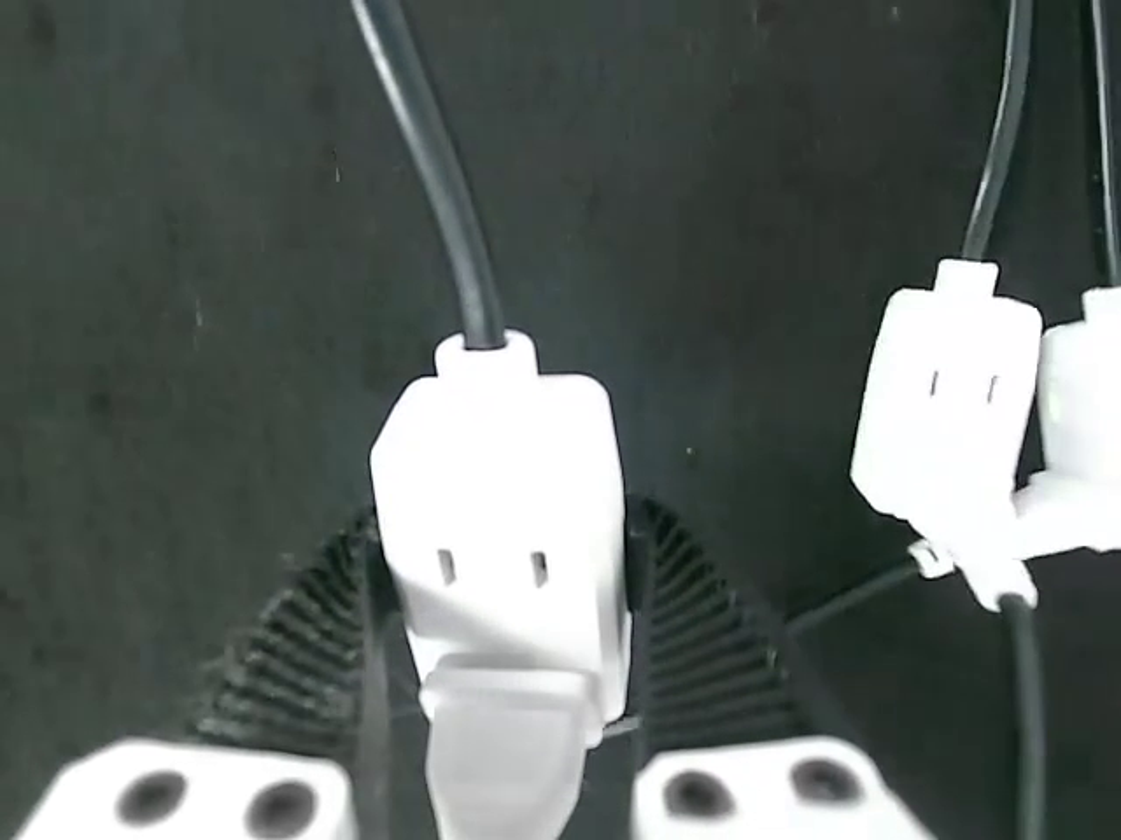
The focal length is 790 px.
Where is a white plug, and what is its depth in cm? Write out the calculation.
Location: (955, 357)
Endpoints: (943, 556), (949, 259)
Size in the image = √((949 − 943)² + (556 − 259)²) = 297 px
True size ≈ 6.8 cm
Distance = focal length × true size / size in the image = 790 × 6.8 / 297 = 18.1 cm
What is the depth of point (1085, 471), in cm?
17.9
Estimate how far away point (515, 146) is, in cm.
18.0
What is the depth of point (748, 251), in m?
0.183
